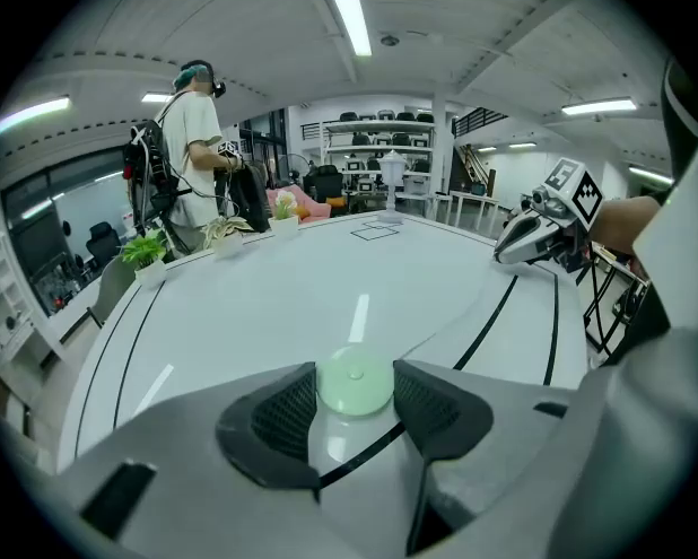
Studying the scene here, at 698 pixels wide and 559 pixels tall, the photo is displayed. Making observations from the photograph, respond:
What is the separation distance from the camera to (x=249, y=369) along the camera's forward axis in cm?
12.0

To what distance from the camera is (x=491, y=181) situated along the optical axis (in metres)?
3.915

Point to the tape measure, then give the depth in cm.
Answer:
(356, 382), 9.3 cm

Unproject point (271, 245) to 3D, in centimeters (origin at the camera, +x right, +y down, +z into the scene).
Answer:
(-16.5, -7.2, 34.3)

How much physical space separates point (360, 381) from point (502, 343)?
142 millimetres

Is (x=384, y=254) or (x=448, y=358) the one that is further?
(x=384, y=254)

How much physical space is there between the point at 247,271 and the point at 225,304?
8.0cm

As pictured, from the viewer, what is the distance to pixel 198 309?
18.0cm

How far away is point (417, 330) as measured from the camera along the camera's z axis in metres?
0.151

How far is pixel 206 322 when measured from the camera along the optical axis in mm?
163

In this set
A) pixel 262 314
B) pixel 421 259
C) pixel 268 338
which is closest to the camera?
pixel 268 338

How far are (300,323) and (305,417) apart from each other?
0.097 m

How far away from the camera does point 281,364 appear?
127mm

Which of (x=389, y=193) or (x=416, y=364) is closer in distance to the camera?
(x=416, y=364)

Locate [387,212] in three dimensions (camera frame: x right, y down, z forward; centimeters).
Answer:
(11.2, -19.2, 46.5)

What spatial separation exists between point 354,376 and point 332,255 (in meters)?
0.224

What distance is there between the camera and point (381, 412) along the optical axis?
9.5 centimetres

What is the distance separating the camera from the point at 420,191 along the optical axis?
285.2 cm
